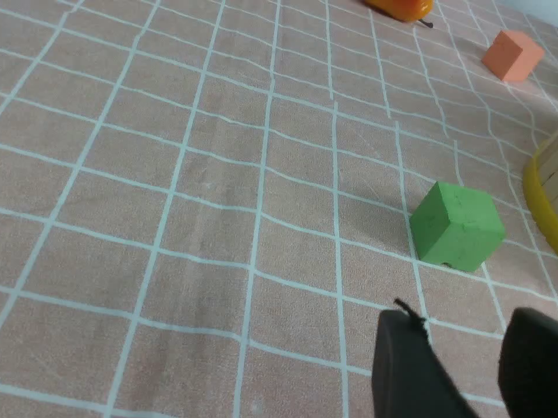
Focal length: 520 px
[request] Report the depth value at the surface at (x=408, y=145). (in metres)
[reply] ~0.381 metres
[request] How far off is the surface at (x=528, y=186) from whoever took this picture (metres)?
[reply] ~0.383 metres
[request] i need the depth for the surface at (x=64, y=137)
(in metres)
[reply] ~0.270 metres
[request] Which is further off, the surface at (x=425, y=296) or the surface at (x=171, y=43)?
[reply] the surface at (x=171, y=43)
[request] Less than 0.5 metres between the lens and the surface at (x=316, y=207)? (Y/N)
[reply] Y
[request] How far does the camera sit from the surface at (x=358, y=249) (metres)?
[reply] ~0.287 metres
